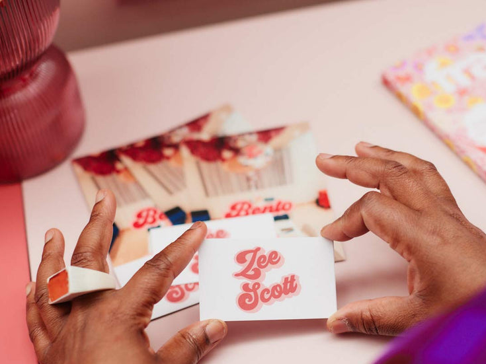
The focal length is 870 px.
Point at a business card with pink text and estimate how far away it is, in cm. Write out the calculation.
Position in the image: (267, 279)
Endpoints: (200, 279), (335, 278)
Apparent size = √((335 - 200)² + (279 - 278)²) = 135 px
True size ≈ 8.9 cm
Depth = focal length · true size / apparent size = 870 · 8.9 / 135 = 57.4 cm
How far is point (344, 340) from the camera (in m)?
0.564
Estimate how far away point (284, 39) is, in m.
0.759
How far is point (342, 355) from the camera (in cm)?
55.8
